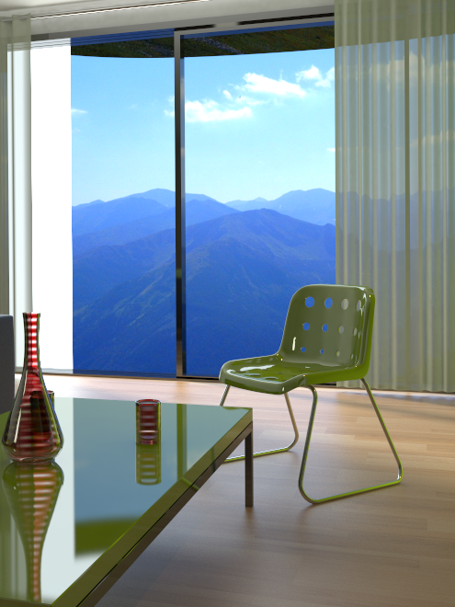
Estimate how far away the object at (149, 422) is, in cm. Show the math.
Edges: (148, 398), (148, 445)
Physical span ≈ 13.7 cm
Span in pixels = 445 - 398 = 47 px
Focal length ≈ 820 px
Depth = focal length × physical span / span in pixels = 820 × 13.7 / 47 = 239.0 cm
